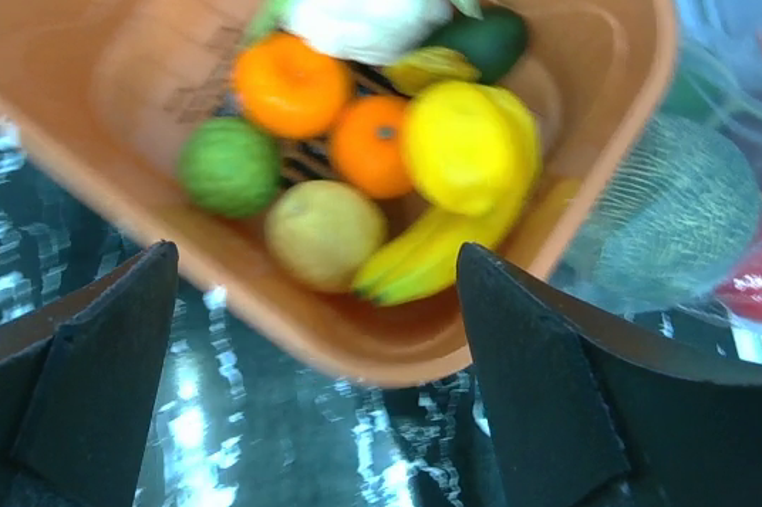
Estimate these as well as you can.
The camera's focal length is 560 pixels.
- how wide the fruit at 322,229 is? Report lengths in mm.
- Looks like 70 mm.
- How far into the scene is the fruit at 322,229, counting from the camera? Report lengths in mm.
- Maybe 361 mm.
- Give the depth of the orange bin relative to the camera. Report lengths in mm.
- It's roughly 441 mm from the lens.
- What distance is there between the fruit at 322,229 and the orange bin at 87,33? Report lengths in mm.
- Looks like 252 mm.
